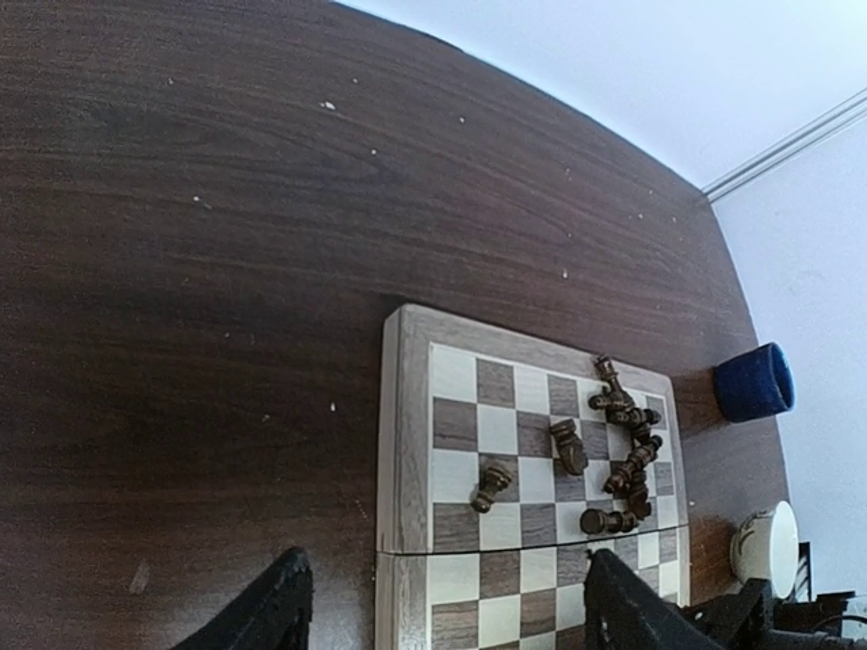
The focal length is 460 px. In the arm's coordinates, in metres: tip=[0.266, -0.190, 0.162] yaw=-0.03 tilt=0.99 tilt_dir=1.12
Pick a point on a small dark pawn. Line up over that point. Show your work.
Small dark pawn: pixel (598, 522)
Where the gripper would land: (293, 547)
Gap right in the picture ≈ 0.185 m
Gap up in the picture ≈ 0.018 m
Picture right, in the arm's axes = (cos(yaw), sin(yaw)) = (cos(-0.03), sin(-0.03)) = (1.000, -0.030)
Picture up, in the arm's axes = (-sin(yaw), cos(yaw)) = (0.030, 1.000)
Move = gap right × picture right + gap up × picture up = 0.185 × (1.000, -0.030) + 0.018 × (0.030, 1.000) = (0.186, 0.012) m
New position = tip + move = (0.266, -0.190) + (0.186, 0.012) = (0.452, -0.178) m
Length of the move = √(0.186² + 0.012²) = 0.186 m
Lined up before moving (within 0.02 m)? 0.186 ≥ 0.02, so no
